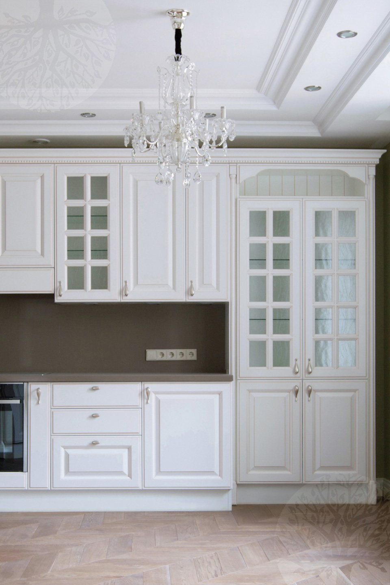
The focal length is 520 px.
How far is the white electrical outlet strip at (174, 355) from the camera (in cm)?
399.2
